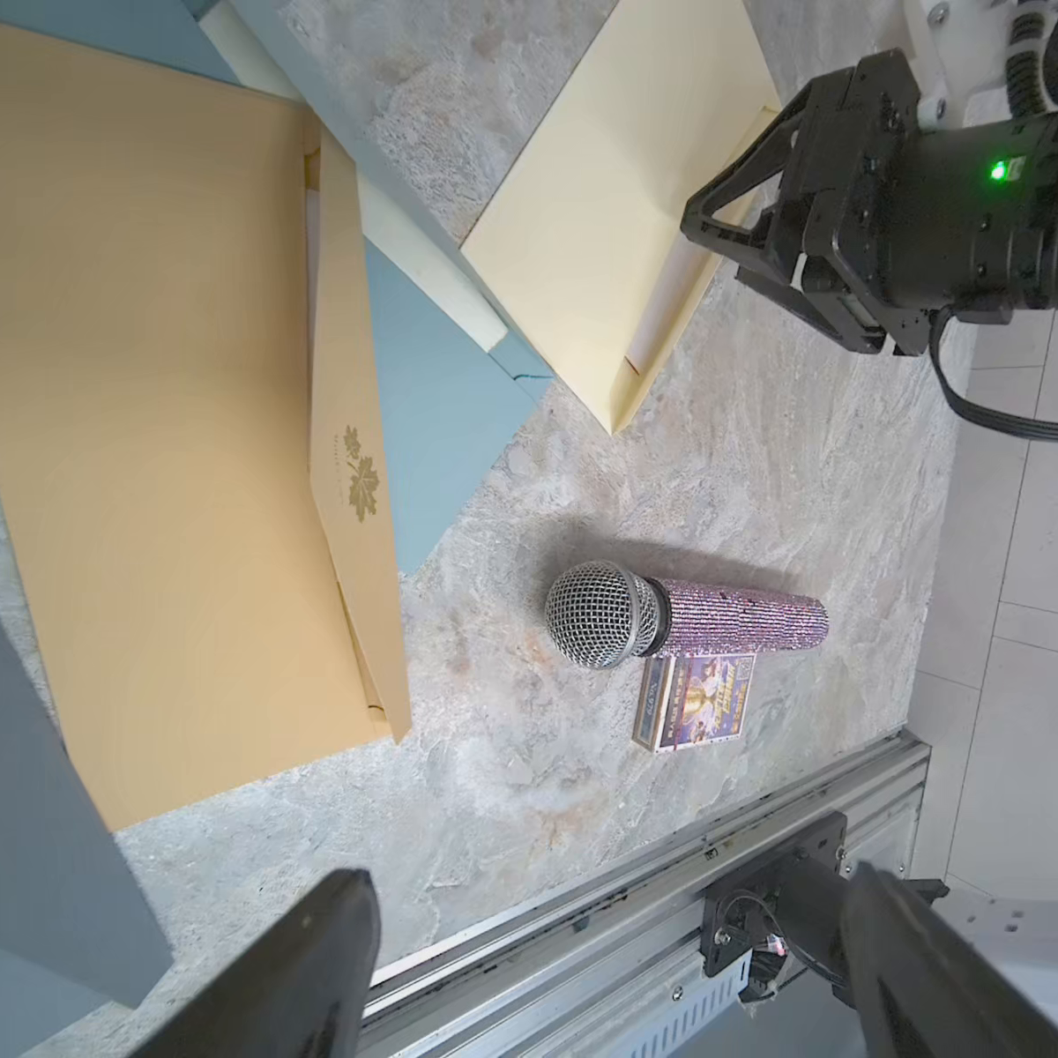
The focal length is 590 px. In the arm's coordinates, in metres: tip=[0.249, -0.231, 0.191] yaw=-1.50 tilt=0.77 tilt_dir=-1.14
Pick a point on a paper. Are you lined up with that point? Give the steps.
Paper: pixel (105, 174)
Going straight down, the gripper lands at: (296, 621)
Gap right in the image ≈ -0.036 m
Gap up in the image ≈ 0.134 m
Image right, in the arm's axes = (cos(yaw), sin(yaw)) = (cos(-1.50), sin(-1.50)) = (0.071, -0.997)
Image up, in the arm's axes = (-sin(yaw), cos(yaw)) = (0.997, 0.071)
Move = gap right · image right + gap up · image up = -0.036 · (0.071, -0.997) + 0.134 · (0.997, 0.071) = (0.131, 0.045) m
Target = tip + move = (0.249, -0.231) + (0.131, 0.045) = (0.380, -0.186) m
Length of the move = √(0.131² + 0.045²) = 0.139 m
Lined up (within 0.02 m)? 0.139 ≥ 0.02, so no
